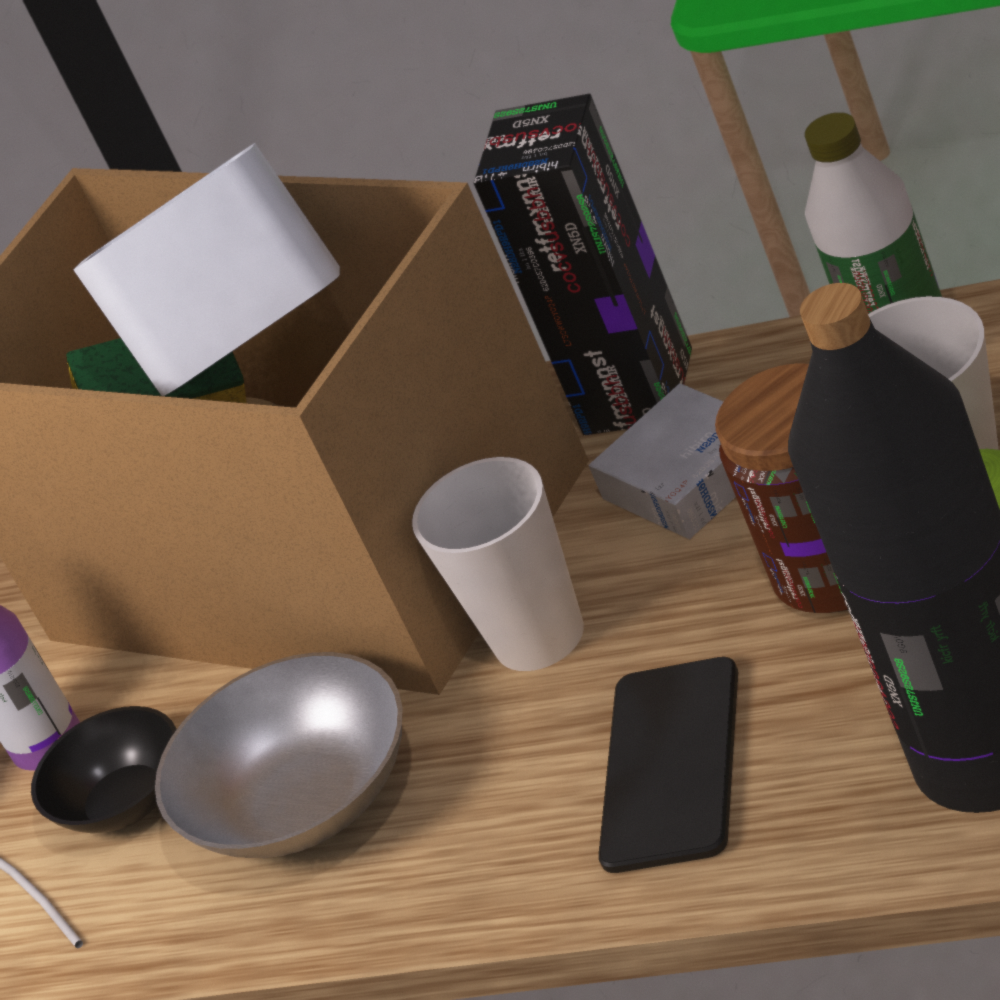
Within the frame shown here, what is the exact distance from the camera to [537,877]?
6.012 ft

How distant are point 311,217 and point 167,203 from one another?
8.7 cm

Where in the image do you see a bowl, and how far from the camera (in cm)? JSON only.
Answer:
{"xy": [103, 770], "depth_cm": 201.5}

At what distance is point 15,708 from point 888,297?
57.0 cm

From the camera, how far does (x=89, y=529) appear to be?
2.02 meters

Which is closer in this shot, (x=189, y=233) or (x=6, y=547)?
(x=189, y=233)

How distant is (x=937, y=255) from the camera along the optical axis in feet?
11.82

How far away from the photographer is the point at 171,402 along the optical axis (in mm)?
1889

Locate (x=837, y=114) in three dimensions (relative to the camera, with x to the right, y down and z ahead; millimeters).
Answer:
(194, -222, 1953)

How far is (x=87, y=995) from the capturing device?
74.21 inches

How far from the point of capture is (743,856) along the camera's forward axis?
179.1cm

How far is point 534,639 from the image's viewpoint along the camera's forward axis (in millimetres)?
1940

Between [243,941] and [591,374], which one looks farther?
[591,374]

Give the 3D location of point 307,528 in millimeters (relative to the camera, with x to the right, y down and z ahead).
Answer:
(-109, 16, 1912)

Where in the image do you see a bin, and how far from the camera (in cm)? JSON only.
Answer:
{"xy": [208, 270], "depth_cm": 191.9}

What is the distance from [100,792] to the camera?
200.4 cm

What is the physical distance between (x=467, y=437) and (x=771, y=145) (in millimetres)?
1949

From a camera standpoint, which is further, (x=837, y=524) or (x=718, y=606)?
(x=718, y=606)

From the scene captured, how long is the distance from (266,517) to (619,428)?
27.4 centimetres
